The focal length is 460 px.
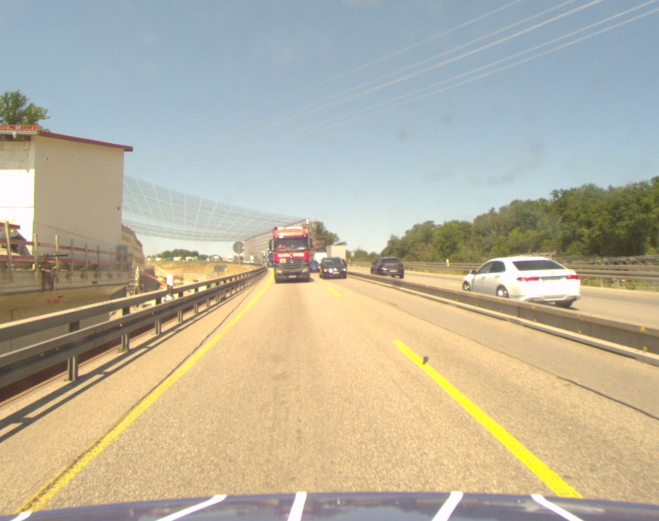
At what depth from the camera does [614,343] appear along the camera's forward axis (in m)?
7.15

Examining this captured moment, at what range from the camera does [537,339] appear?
30.0 feet

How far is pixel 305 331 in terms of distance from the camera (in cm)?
1049

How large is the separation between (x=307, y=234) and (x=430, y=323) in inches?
950

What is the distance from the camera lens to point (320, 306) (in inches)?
634

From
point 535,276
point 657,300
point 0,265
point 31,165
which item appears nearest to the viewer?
point 535,276

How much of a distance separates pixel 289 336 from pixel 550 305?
5980 mm

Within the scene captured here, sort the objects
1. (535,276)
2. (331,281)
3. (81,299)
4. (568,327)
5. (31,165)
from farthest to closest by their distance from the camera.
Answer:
(331,281) → (81,299) → (31,165) → (535,276) → (568,327)

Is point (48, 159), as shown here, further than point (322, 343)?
Yes

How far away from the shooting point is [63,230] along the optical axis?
62.9 feet

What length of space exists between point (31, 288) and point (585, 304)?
16997 mm

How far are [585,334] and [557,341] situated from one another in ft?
2.31

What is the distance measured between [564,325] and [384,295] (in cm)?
1143

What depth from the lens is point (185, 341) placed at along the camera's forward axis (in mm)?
9744

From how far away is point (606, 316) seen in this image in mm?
11665

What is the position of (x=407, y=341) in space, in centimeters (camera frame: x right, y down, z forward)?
(150, 158, 911)

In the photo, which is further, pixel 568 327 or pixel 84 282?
pixel 84 282

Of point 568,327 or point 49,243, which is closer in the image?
point 568,327

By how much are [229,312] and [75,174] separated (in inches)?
452

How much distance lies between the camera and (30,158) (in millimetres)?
17392

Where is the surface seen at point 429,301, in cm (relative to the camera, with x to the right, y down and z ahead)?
(352, 147, 1676)

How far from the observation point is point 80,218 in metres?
20.9

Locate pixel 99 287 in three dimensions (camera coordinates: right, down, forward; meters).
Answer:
(-11.28, 1.32, 21.66)
